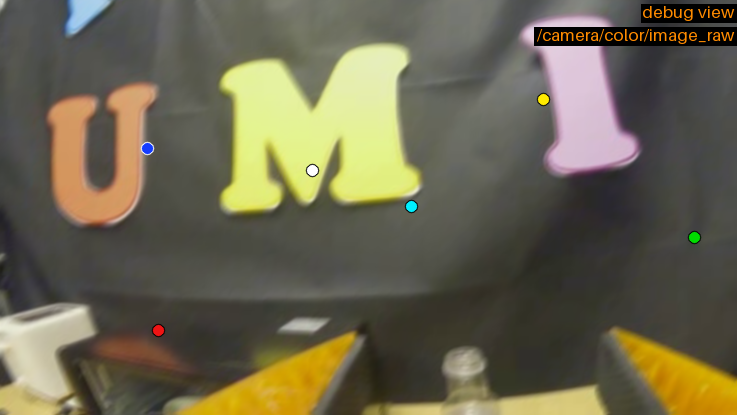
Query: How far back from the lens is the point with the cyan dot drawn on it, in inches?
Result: The distance between the lens and the point with the cyan dot drawn on it is 29.4 inches.
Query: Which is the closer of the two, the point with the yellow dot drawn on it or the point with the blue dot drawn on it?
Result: In this photo, of the point with the yellow dot drawn on it and the point with the blue dot drawn on it, the one closer to the camera is the point with the yellow dot drawn on it.
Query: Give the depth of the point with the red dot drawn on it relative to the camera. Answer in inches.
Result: From where the picture was taken, the point with the red dot drawn on it is about 31.8 inches away.
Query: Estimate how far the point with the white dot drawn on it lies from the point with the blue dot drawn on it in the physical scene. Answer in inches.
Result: From the point with the blue dot drawn on it to the point with the white dot drawn on it it is 13.8 inches.
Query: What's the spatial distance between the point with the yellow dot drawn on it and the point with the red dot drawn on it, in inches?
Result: The straight-line distance between the point with the yellow dot drawn on it and the point with the red dot drawn on it is 33.5 inches.
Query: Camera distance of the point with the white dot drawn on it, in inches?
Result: The z-distance from the camera to the point with the white dot drawn on it is 30.7 inches.
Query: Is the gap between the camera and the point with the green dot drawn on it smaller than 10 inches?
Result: no
